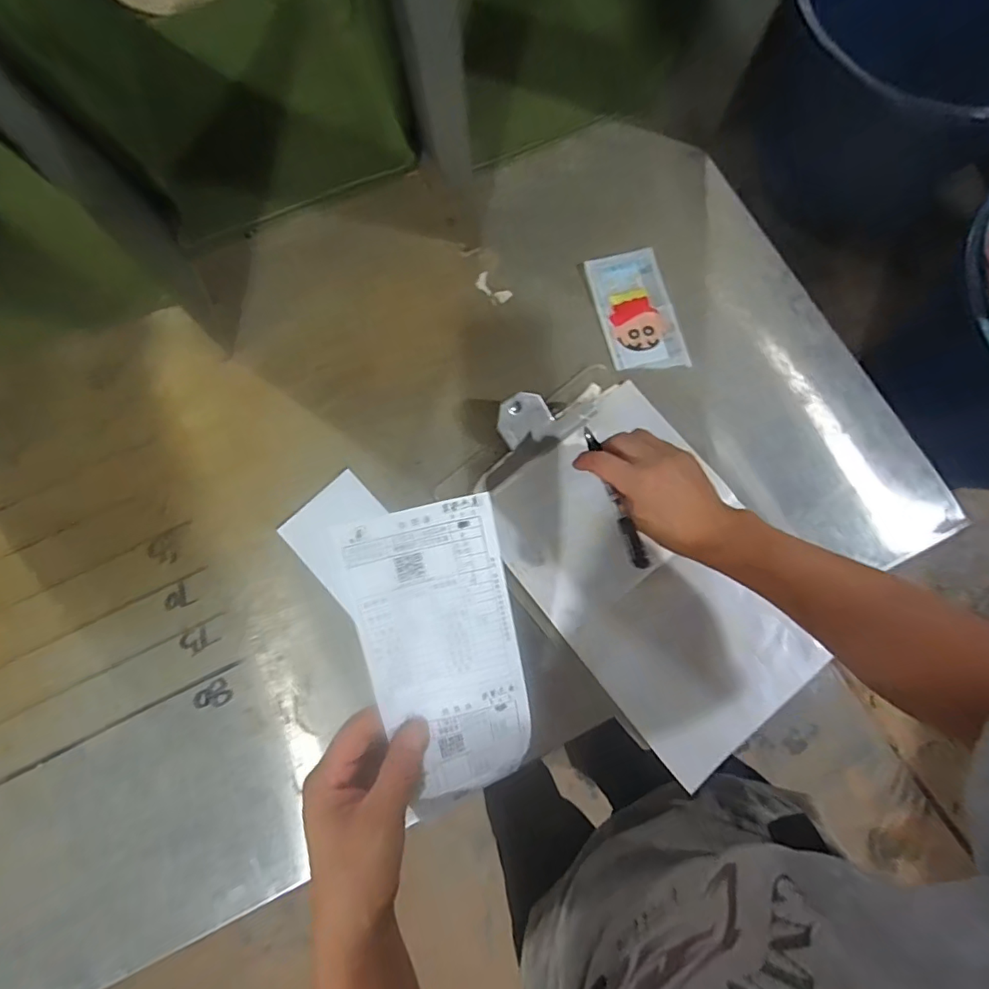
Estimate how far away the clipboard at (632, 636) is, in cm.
49.8
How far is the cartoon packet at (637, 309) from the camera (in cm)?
56.5
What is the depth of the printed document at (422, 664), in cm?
32.7
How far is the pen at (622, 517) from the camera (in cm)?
46.2
